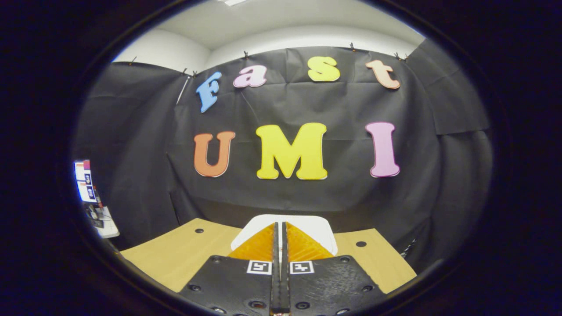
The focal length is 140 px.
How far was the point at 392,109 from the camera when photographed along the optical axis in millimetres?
516

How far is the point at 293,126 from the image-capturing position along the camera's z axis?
672mm

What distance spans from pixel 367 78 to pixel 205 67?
1.293m

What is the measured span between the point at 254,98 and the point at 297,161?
1.591 feet

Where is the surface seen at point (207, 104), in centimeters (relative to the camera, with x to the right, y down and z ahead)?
(-52.3, -45.9, 78.7)

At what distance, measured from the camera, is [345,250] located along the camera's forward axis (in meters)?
0.475

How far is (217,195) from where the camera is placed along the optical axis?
0.734 m

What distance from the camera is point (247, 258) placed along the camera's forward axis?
7.6 centimetres

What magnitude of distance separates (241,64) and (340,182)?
44.73 inches

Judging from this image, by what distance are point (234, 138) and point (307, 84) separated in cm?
53.4

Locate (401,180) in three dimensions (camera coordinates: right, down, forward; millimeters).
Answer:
(610, 104, 517)

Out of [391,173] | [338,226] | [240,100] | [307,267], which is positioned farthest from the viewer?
[240,100]

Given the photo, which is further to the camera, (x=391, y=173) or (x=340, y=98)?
(x=340, y=98)

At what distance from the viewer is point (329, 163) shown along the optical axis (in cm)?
63.0

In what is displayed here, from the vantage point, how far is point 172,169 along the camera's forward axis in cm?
77.6

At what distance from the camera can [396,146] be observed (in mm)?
519

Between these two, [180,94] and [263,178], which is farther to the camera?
[180,94]
